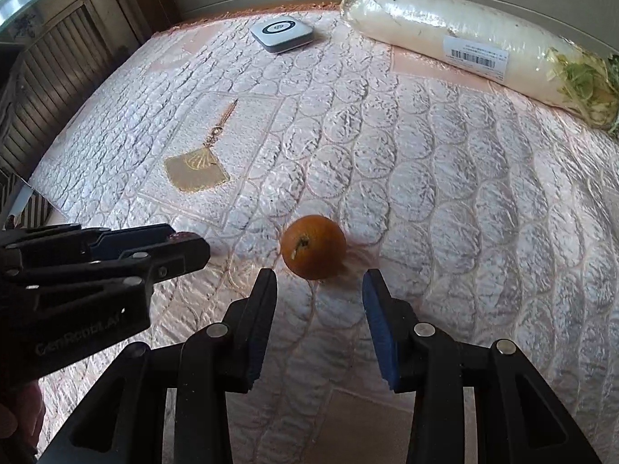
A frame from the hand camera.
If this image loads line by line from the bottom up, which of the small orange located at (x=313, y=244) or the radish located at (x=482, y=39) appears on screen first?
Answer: The small orange.
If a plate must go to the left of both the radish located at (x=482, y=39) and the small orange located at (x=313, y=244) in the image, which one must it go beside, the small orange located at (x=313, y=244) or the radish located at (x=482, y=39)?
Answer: The small orange.
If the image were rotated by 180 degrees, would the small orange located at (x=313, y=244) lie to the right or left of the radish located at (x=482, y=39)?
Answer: Right.
